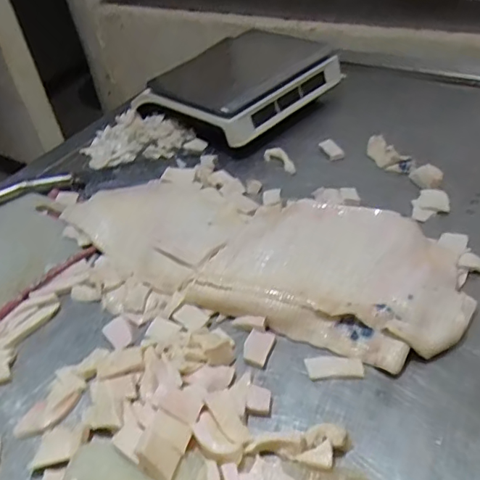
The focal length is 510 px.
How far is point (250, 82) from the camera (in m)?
1.022
